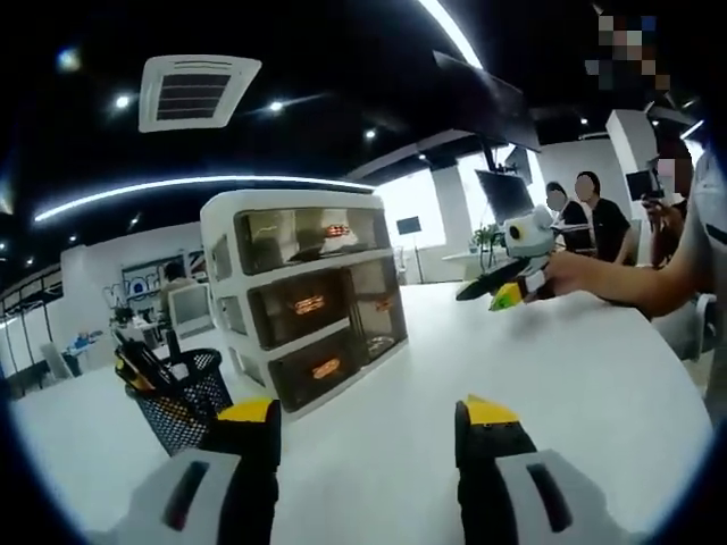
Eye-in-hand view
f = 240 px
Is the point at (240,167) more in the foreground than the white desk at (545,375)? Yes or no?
No.
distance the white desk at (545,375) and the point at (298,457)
~24.3 cm.
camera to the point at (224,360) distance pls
~42.4 cm.
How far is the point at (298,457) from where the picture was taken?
~15.4 cm.
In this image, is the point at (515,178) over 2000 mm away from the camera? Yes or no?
No.
